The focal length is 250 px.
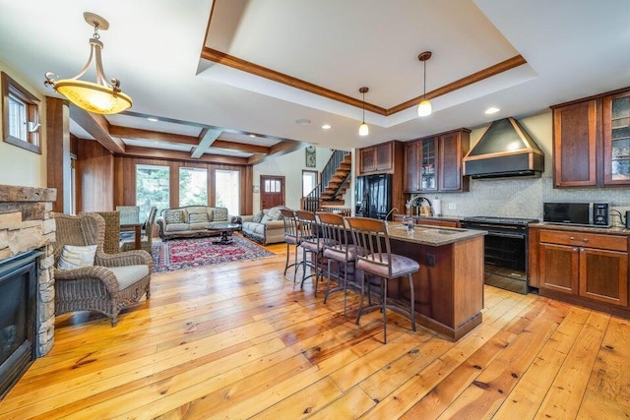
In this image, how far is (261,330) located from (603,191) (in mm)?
4204

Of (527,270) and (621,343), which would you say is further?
(527,270)

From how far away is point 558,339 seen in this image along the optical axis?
6.97 feet

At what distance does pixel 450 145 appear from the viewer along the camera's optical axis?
4.26m

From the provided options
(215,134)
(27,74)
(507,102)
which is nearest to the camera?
(27,74)

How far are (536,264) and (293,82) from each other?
364cm

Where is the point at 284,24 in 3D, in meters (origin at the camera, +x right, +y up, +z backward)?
(-0.24, 1.48, -2.01)

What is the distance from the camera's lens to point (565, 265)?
9.31ft

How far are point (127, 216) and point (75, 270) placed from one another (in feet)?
15.7

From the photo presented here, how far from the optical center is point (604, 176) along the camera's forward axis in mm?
2791

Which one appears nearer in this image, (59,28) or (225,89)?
(59,28)

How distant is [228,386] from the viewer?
5.26 feet

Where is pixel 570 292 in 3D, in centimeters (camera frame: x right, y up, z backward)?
(284, -92, -281)

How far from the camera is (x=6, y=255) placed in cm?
147

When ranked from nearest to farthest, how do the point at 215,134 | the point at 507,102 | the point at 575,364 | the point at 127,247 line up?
the point at 575,364
the point at 507,102
the point at 127,247
the point at 215,134

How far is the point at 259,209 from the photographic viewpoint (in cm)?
940

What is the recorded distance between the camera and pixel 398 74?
2809mm

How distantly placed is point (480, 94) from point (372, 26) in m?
1.67

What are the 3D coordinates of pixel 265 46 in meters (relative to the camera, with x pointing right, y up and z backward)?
(-0.46, 1.50, -2.32)

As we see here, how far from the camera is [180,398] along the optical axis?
150 centimetres

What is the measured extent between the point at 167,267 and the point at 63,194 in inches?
66.8

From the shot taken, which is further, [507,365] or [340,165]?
[340,165]

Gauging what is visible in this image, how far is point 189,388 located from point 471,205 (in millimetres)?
4519
